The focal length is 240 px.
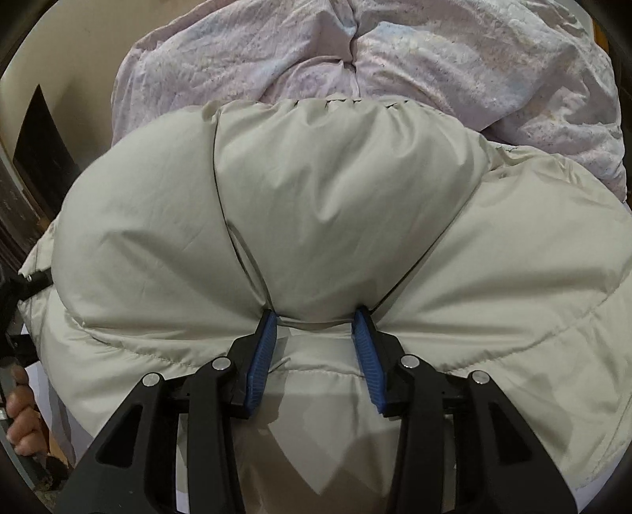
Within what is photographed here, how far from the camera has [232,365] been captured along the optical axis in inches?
2.81

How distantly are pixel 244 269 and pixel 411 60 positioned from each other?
1.069 feet

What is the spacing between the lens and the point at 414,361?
73 millimetres

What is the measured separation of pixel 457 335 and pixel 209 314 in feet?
0.372

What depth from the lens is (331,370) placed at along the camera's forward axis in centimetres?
9.5

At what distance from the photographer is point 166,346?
0.097 m

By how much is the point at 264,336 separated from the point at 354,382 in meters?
0.041

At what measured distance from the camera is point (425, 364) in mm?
71

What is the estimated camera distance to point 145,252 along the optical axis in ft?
0.319

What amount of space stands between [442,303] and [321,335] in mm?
58

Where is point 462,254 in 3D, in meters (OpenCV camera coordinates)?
(0.066, -0.002, 0.095)

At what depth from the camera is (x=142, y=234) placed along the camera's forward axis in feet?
0.308

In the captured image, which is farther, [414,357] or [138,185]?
[138,185]

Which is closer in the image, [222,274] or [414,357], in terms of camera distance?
[414,357]

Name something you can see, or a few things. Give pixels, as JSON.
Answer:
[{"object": "jacket", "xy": [336, 189]}]

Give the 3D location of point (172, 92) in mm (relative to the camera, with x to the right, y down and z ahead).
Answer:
(-248, -292, 299)

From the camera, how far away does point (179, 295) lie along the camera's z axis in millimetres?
102
